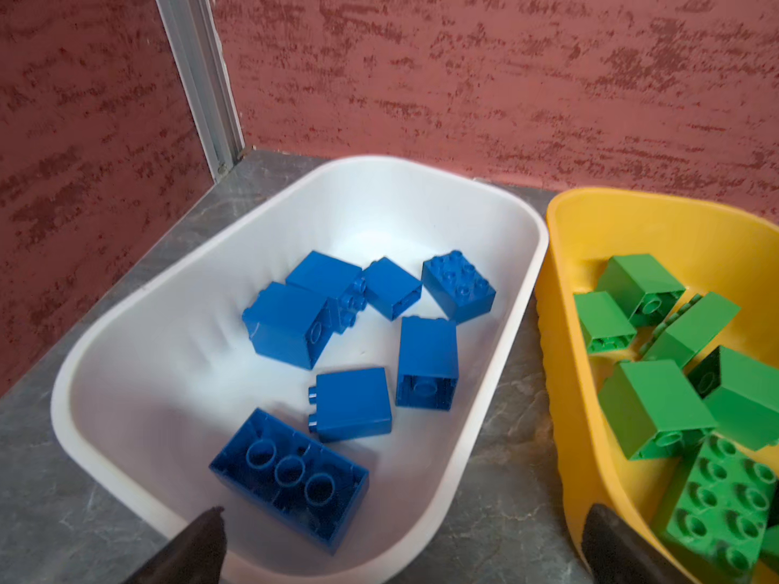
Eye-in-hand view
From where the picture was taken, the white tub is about 18.9cm away.
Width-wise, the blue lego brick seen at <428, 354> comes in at 3.1cm.
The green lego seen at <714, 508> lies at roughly 16.0cm from the camera.
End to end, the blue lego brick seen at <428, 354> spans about 4.7cm.
